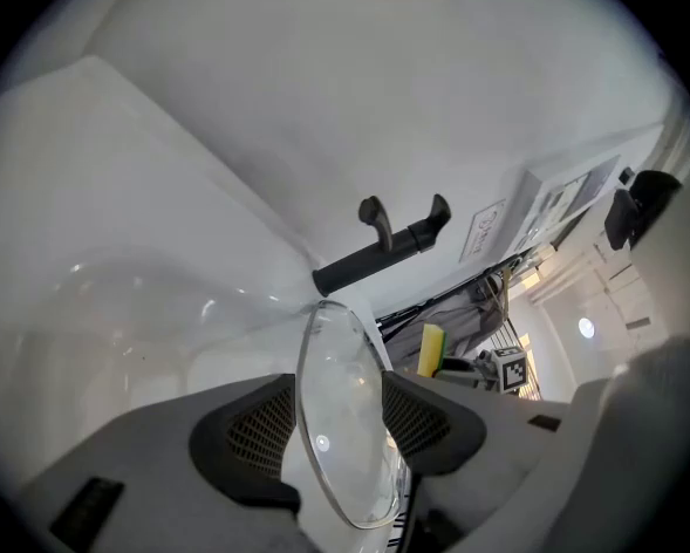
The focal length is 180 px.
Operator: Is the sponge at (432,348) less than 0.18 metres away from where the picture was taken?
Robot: no
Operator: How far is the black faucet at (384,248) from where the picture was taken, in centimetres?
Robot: 21.5 centimetres
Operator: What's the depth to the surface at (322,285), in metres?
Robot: 0.239 metres
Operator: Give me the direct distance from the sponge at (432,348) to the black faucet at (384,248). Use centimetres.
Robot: 20.8 centimetres
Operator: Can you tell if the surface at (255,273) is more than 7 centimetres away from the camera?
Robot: yes
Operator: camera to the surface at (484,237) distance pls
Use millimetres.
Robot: 461 millimetres
